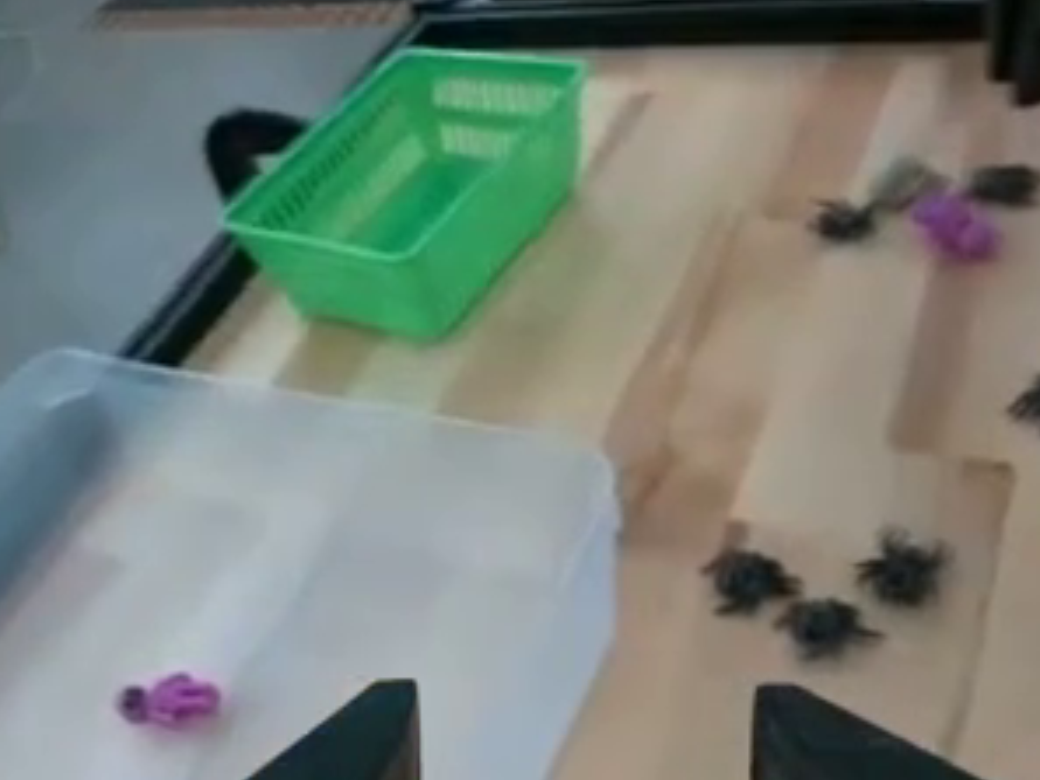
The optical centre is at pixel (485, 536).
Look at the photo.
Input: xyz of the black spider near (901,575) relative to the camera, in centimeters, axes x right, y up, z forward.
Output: (13.2, -1.3, 36.0)
